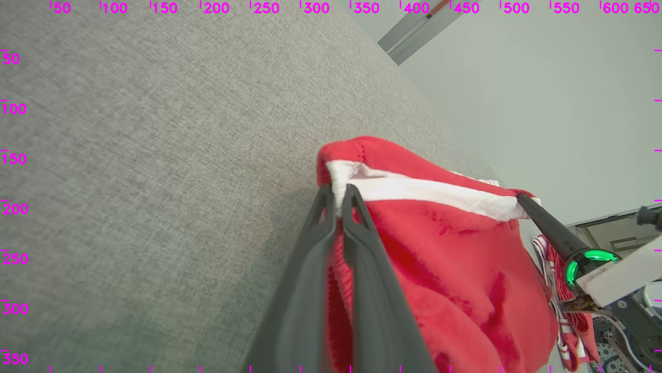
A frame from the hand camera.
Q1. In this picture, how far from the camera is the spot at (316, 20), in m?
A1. 0.219

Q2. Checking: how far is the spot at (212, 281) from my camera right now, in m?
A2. 0.100

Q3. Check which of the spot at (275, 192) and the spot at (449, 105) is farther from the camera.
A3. spot at (449, 105)

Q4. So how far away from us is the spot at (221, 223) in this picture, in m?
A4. 0.109

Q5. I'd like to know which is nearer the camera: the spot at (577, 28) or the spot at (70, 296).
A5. spot at (70, 296)

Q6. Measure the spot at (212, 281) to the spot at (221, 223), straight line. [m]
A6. 0.023

